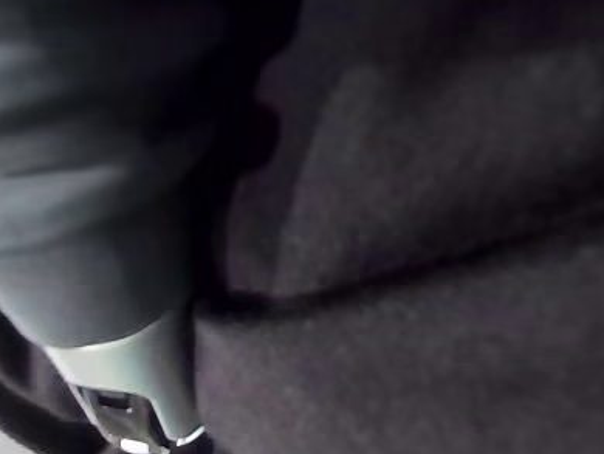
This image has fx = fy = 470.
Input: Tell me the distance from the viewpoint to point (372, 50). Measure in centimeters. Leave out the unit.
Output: 6.2
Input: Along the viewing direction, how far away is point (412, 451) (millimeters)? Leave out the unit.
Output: 65
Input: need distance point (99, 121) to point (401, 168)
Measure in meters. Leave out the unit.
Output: 0.040
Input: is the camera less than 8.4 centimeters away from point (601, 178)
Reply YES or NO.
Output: YES
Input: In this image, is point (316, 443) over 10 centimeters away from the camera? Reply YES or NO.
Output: NO
